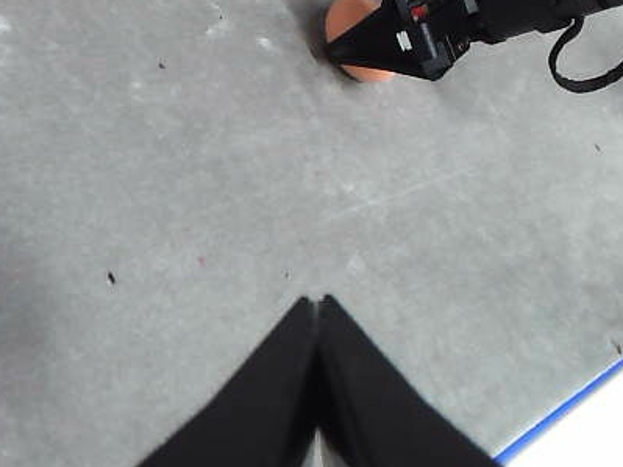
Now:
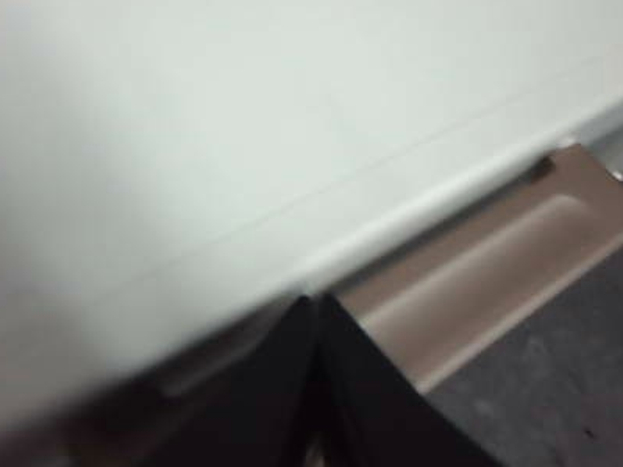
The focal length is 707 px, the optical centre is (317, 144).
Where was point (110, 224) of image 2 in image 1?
out of view
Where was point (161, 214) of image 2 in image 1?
out of view
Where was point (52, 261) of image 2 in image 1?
out of view
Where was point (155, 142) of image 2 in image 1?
out of view
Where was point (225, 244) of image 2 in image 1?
out of view
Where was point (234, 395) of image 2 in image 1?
on the gripper
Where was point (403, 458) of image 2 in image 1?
on the gripper
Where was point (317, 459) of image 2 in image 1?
on the gripper
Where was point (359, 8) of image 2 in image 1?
out of view
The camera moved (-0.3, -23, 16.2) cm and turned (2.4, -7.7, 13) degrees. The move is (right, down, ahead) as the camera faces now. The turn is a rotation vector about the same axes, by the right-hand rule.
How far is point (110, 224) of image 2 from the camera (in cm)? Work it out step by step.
Same point in image 1: out of view, so can't triangulate
Depth by eye ≈ 12.2 cm
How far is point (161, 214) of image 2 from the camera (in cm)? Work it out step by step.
Same point in image 1: out of view, so can't triangulate
Depth by eye ≈ 12.5 cm
